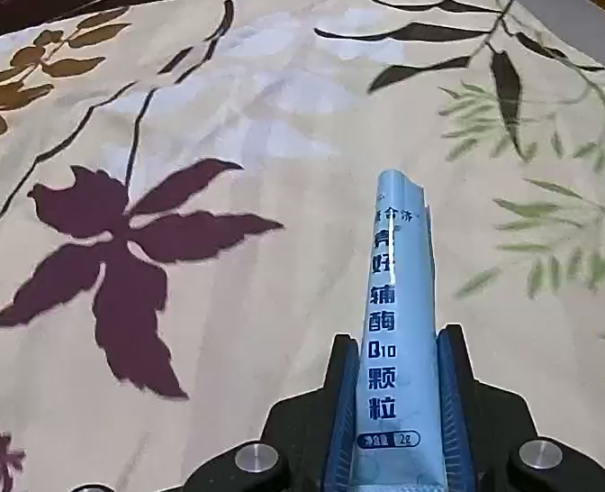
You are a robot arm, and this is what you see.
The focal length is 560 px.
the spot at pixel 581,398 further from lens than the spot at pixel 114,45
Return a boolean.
False
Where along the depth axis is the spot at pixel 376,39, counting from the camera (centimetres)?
Approximately 35.3 centimeters.
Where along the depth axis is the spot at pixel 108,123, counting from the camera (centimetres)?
Approximately 29.0 centimeters.
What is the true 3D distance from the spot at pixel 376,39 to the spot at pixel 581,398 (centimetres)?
Approximately 27.6 centimeters.
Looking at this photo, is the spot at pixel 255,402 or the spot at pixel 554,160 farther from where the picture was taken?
The spot at pixel 554,160.
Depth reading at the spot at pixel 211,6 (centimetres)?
Approximately 43.3 centimeters.
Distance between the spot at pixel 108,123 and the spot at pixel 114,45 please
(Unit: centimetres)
Approximately 15.4 centimeters.
